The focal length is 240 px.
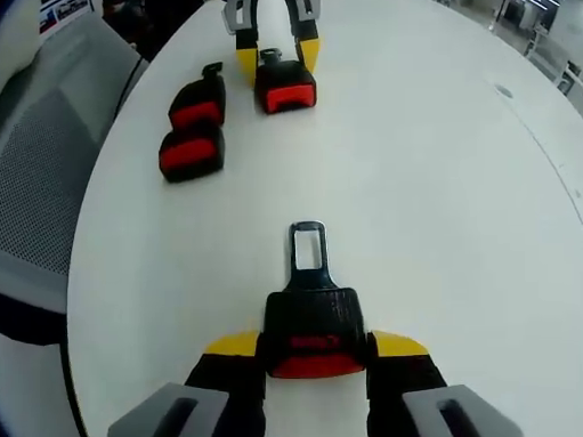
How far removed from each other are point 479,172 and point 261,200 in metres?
0.215

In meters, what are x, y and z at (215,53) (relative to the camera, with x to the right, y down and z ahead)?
(-0.132, -0.278, 0.322)

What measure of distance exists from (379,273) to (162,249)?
0.154m

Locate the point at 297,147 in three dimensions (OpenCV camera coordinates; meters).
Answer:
(0.004, -0.061, 0.201)

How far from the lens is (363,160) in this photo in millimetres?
193

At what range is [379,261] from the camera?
151 mm

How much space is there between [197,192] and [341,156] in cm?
12.1

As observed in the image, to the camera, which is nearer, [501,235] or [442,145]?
[501,235]

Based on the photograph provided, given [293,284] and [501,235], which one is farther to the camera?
[501,235]

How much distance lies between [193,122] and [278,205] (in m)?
0.111

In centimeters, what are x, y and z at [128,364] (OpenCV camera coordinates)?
(-11.9, 10.0, 11.9)

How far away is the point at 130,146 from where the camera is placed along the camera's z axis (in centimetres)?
22.1

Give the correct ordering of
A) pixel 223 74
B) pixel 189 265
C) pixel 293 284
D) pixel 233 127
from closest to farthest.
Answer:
1. pixel 293 284
2. pixel 189 265
3. pixel 233 127
4. pixel 223 74

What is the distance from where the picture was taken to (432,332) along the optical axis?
125 mm

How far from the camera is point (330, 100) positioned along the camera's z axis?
236mm

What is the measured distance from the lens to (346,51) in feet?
0.978

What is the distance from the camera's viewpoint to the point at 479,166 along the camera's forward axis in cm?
19.3

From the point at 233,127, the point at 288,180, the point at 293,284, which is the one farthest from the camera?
the point at 233,127

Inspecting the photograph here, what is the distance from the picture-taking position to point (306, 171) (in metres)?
0.188

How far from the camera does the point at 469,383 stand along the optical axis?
0.338 ft

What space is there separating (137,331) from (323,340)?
12.9 centimetres

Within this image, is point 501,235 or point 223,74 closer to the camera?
point 501,235

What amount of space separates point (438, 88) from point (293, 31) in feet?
0.706
